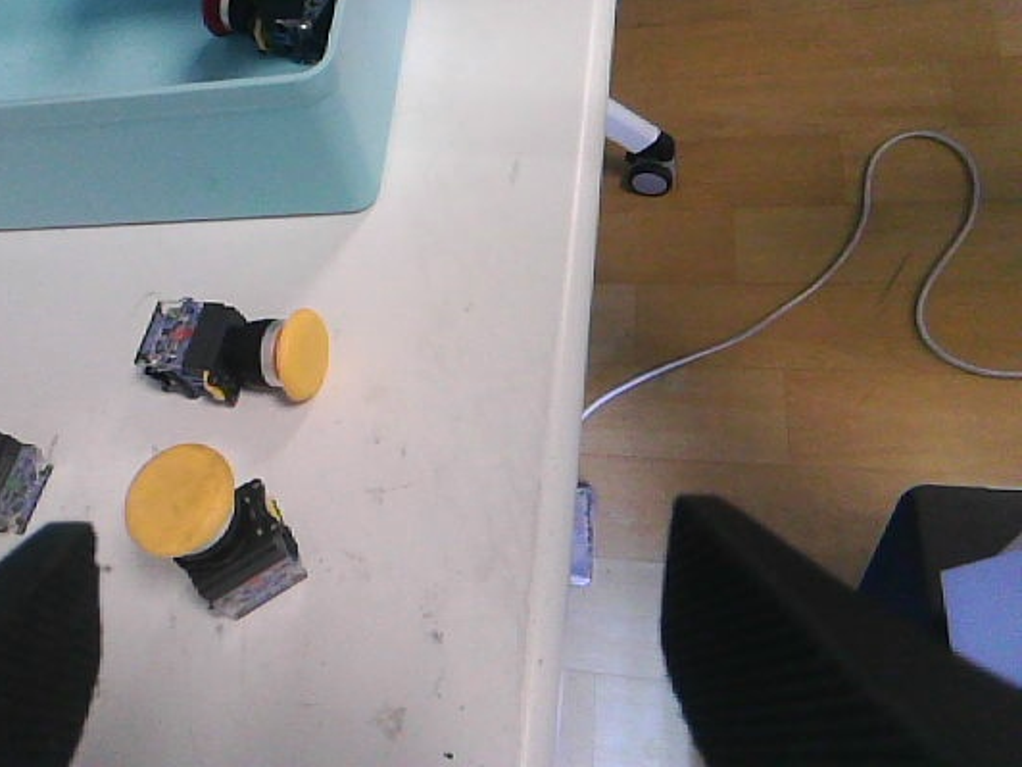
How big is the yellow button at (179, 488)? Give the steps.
Real span ≈ 3.8 cm
Opposite edges: (179, 446), (179, 554)
Apparent span = 554 - 446 = 108 px
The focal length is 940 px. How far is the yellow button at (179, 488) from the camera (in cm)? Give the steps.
Distance = focal length · real span / apparent span = 940 · 3.8 / 108 = 33.1 cm
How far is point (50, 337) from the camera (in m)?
0.452
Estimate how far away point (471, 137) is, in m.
0.457
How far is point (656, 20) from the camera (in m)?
1.495
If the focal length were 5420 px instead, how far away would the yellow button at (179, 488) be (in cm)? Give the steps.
Distance = focal length · real span / apparent span = 5420 · 3.8 / 108 = 190.7 cm
